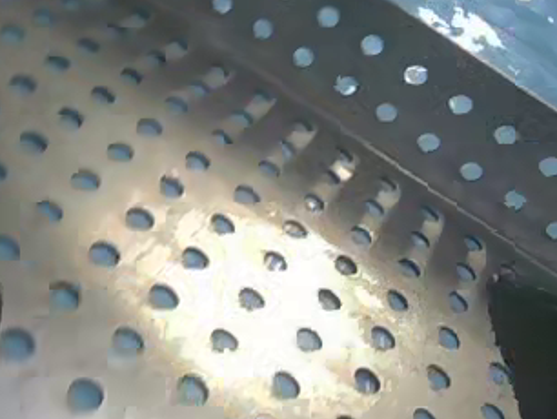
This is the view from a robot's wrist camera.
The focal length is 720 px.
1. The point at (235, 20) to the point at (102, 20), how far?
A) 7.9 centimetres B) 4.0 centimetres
B)
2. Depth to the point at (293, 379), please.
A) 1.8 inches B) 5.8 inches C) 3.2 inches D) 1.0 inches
B)
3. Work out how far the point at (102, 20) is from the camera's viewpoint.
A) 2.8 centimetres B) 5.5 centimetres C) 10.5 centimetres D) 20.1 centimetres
D)
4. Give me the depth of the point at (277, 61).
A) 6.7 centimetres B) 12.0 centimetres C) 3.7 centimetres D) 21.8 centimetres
D)
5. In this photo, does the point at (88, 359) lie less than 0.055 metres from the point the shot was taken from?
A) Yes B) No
B)
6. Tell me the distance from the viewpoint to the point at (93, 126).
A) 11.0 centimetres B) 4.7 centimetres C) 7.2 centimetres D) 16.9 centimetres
D)
